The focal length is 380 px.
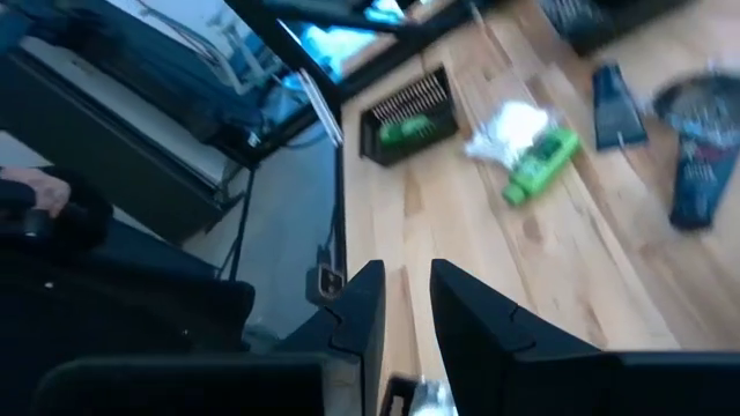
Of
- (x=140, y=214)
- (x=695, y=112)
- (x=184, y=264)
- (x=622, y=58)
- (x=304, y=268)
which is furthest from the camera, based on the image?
(x=140, y=214)

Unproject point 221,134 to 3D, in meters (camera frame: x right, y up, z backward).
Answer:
(-0.338, 0.160, -0.809)

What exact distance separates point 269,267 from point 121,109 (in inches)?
60.47

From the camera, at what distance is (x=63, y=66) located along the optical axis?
2.25 m

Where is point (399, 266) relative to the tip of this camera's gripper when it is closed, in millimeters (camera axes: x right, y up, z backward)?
(18, -55, -370)

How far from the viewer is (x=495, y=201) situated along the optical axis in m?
0.44

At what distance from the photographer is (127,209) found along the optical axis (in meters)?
2.69

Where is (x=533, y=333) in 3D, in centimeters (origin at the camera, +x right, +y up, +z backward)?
(2.6, -2.1, -6.3)

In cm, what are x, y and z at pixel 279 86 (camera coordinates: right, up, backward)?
(-83.1, 103.6, -316.0)

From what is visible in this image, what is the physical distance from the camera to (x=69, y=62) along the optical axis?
7.552 ft

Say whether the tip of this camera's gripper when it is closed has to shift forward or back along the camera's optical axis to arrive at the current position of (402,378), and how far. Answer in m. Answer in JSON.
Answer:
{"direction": "forward", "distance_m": 0.234}

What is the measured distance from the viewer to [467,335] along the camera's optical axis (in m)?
0.08

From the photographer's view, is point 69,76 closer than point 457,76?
No

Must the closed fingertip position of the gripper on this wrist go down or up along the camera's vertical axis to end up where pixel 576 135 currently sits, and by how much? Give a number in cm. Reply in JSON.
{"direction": "up", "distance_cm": 9.6}

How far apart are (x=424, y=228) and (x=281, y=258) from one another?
177.0 cm

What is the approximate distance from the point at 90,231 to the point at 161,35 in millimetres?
2659

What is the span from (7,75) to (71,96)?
27.9cm

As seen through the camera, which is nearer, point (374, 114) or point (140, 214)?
point (374, 114)

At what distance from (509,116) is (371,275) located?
0.44 metres

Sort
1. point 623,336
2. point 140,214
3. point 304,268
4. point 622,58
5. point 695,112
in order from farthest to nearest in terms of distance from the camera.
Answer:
1. point 140,214
2. point 304,268
3. point 622,58
4. point 695,112
5. point 623,336

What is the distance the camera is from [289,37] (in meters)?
0.67

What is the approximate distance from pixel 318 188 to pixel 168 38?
1.68 meters

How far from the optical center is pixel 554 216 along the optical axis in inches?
15.33

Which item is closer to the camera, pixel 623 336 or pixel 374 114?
pixel 623 336

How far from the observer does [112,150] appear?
2.41 metres

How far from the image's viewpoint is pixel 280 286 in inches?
78.94

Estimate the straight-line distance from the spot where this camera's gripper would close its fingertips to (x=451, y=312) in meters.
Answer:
0.03
